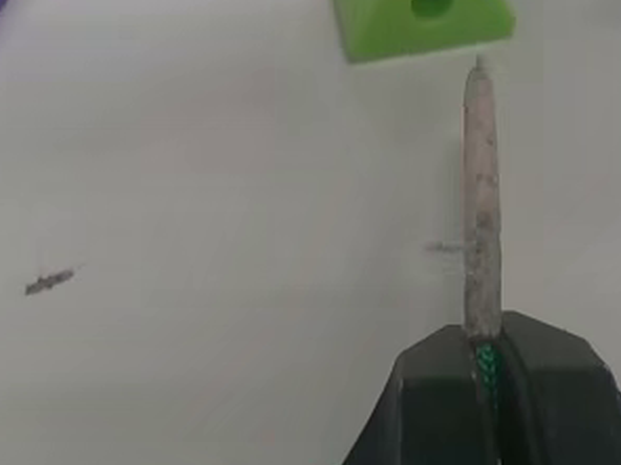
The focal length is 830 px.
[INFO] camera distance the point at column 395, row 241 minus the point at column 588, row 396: 5.6 centimetres.
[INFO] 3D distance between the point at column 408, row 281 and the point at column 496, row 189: 2.1 centimetres.
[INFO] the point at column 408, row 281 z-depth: 12.1 centimetres.
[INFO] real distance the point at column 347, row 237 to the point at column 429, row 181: 1.7 centimetres.
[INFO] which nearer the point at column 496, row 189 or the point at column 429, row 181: The point at column 496, row 189.
